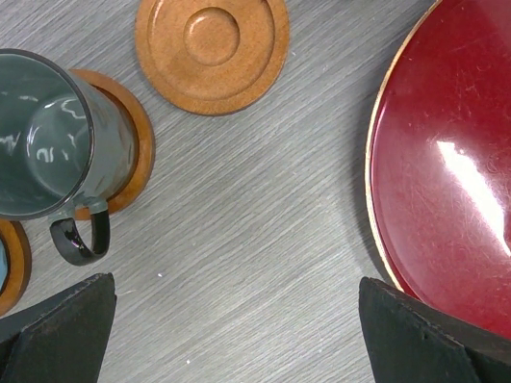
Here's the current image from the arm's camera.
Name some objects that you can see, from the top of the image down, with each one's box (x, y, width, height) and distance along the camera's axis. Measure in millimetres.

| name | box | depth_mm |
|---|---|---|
| round wooden coaster | [135, 0, 155, 115] | 296 |
| round wooden coaster | [71, 69, 85, 151] | 299 |

